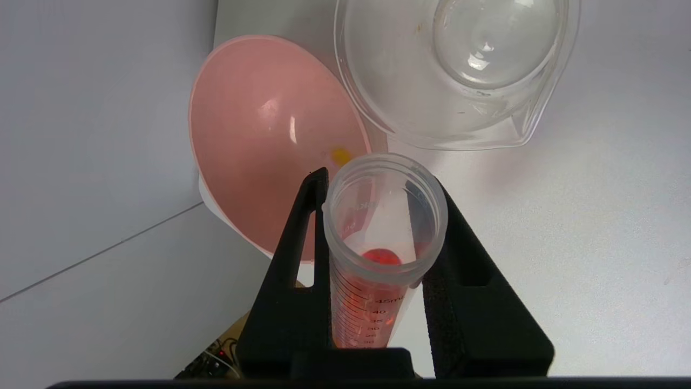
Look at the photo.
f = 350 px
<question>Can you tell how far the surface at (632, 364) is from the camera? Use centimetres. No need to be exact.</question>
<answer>Looks like 23 centimetres.</answer>
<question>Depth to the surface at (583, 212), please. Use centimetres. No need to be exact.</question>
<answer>21 centimetres or so.</answer>
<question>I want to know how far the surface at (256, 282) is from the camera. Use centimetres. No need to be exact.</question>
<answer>Estimated at 75 centimetres.</answer>
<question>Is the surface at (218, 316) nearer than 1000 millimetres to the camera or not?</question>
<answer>Yes</answer>
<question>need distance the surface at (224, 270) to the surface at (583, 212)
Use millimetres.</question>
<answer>I'd say 527 millimetres.</answer>
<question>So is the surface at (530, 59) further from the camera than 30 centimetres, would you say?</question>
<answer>No</answer>
